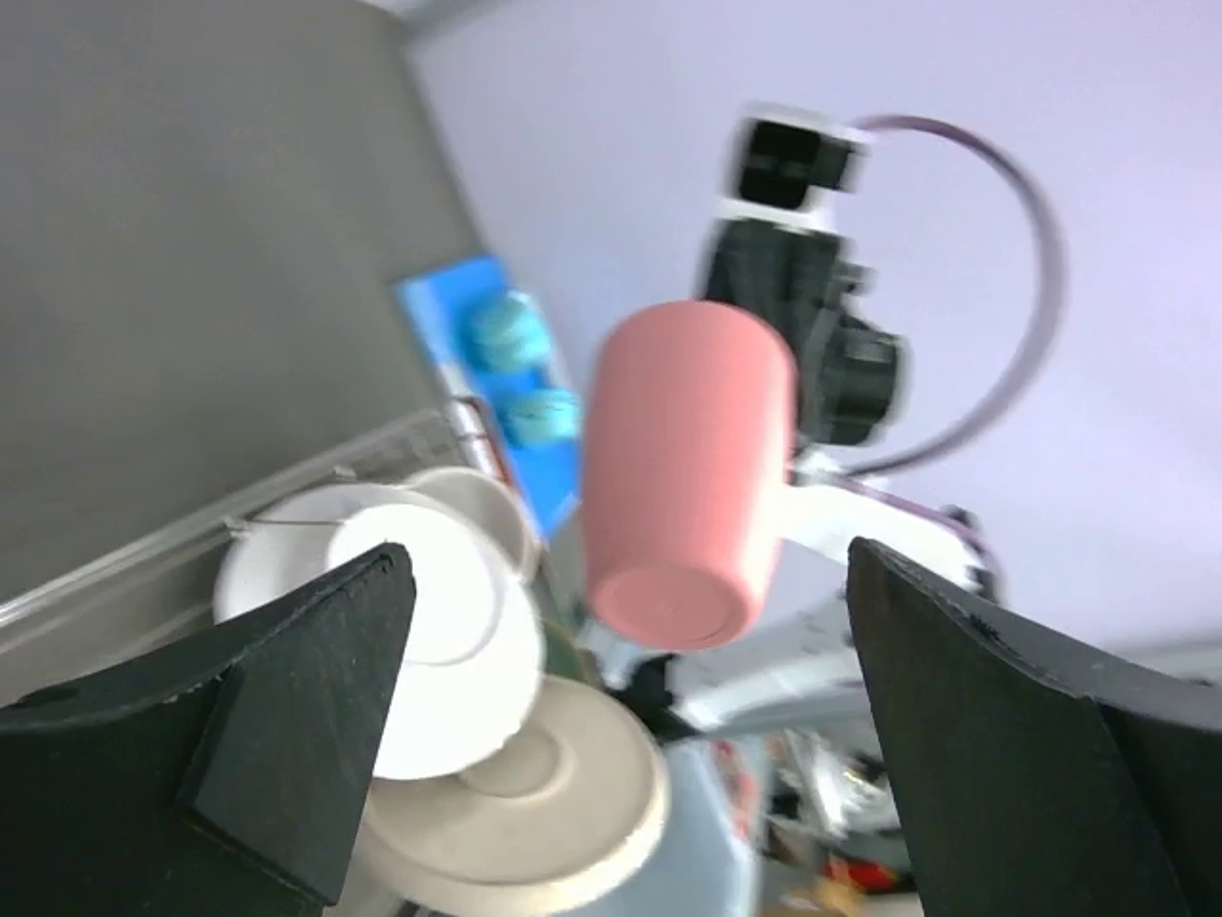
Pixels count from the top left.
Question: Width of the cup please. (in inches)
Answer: 2.7

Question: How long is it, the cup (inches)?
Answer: 4.7

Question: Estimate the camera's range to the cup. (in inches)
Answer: 8.9

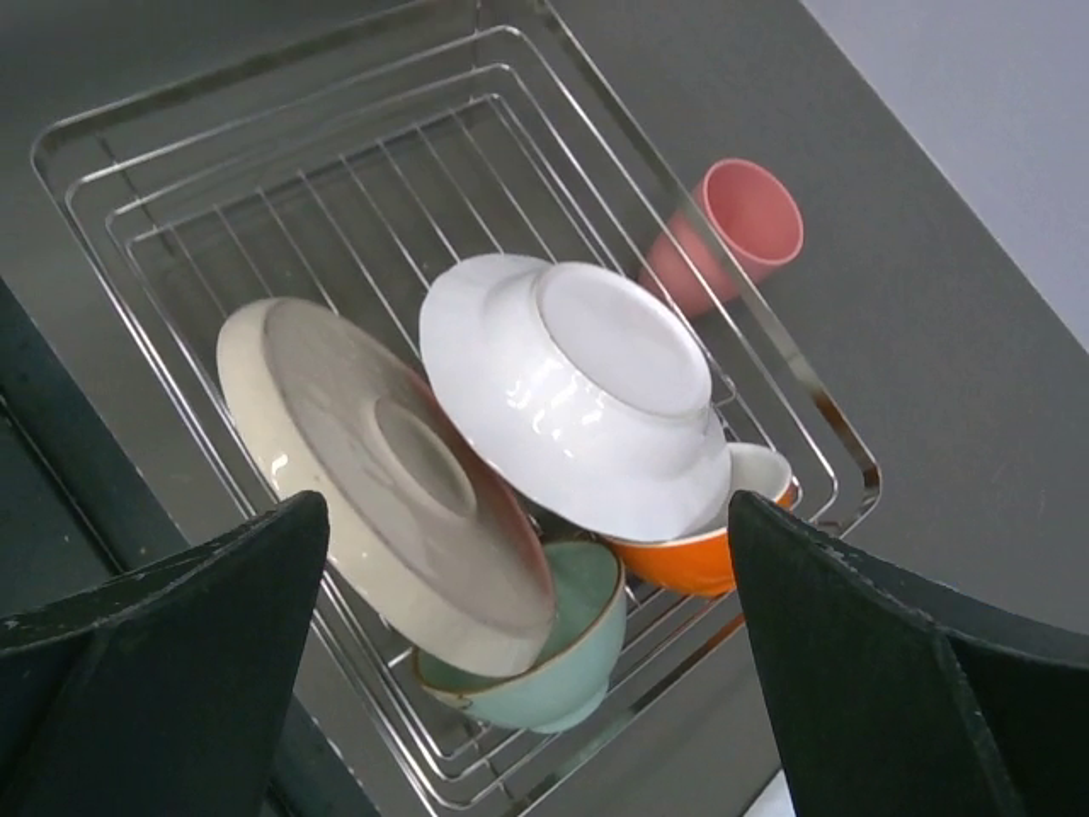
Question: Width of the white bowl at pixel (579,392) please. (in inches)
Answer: 8.2

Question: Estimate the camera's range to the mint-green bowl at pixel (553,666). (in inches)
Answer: 11.5

